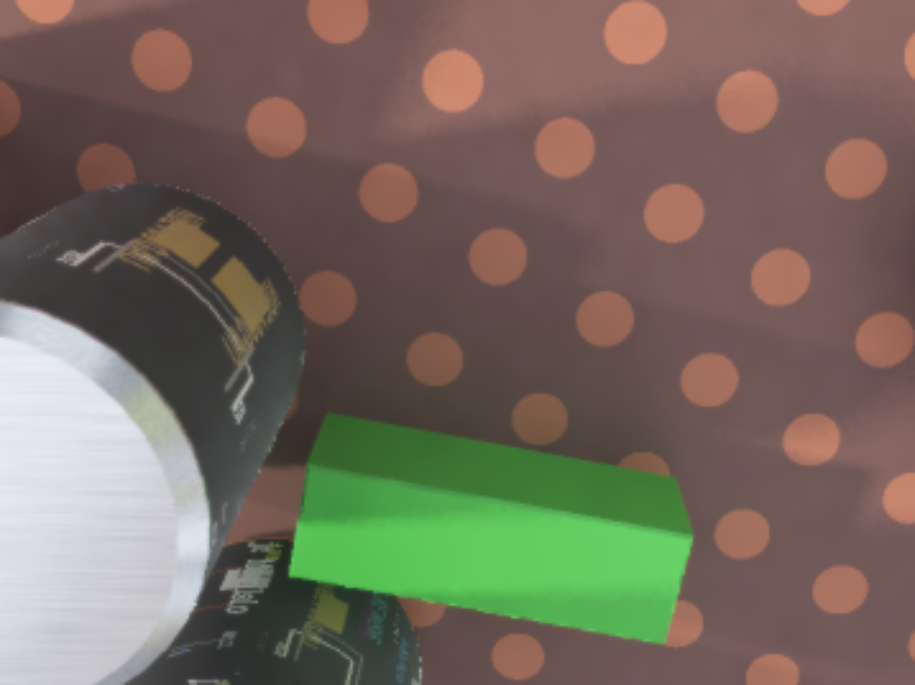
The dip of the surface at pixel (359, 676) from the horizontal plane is 90°.
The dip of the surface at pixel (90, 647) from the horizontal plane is 0°.
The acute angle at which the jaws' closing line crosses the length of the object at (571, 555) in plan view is 11°.
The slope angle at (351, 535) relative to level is 0°.
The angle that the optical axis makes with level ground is 73°.
